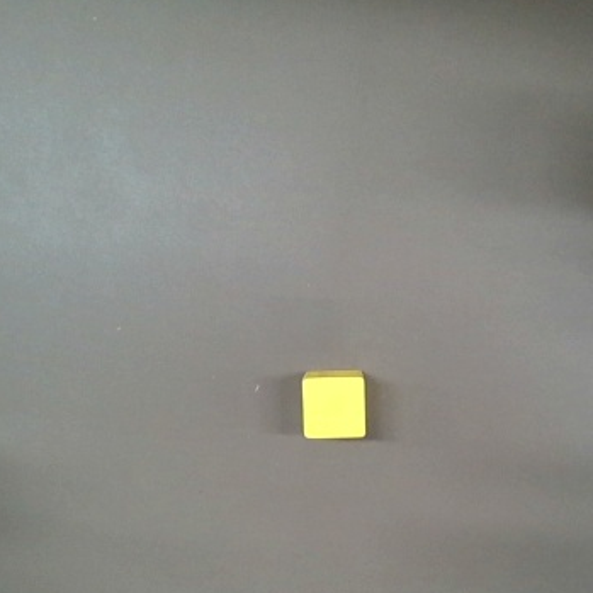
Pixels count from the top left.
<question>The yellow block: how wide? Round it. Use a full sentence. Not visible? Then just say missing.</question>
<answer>To grasp the yellow block, the gripper must open about 5 cm.</answer>
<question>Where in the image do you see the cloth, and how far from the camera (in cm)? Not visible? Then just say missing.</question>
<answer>missing</answer>
